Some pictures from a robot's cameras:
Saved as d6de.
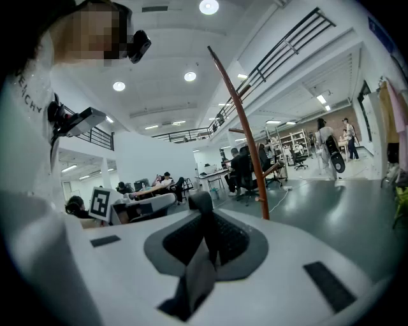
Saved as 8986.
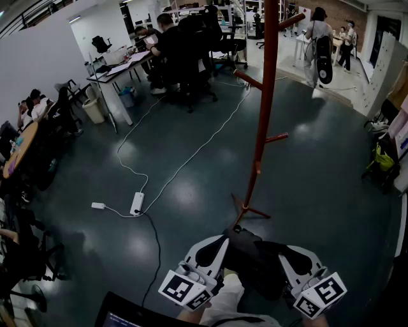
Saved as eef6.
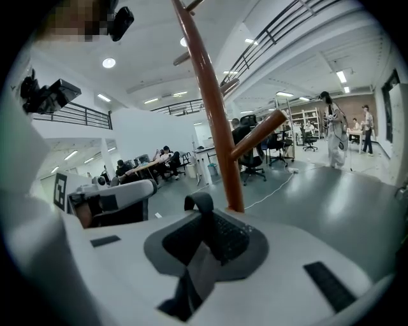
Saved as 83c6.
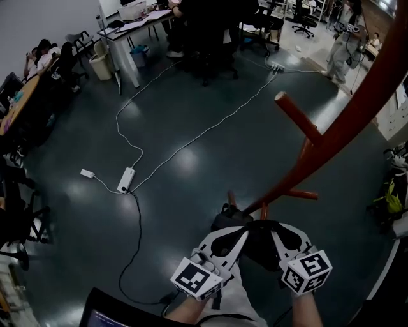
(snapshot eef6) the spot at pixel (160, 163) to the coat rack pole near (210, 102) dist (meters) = 3.20
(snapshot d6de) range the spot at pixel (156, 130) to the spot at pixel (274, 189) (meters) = 6.83
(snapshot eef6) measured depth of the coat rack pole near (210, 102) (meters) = 0.14
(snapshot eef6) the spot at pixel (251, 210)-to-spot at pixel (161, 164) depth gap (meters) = 1.89
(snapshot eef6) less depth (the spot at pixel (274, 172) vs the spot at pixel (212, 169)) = spot at pixel (274, 172)
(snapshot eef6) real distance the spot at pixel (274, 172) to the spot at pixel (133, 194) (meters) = 2.36
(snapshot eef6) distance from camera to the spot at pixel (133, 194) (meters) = 0.11
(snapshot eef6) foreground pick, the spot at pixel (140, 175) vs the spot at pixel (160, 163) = spot at pixel (140, 175)
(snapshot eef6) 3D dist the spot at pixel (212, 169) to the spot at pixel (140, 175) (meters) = 2.13
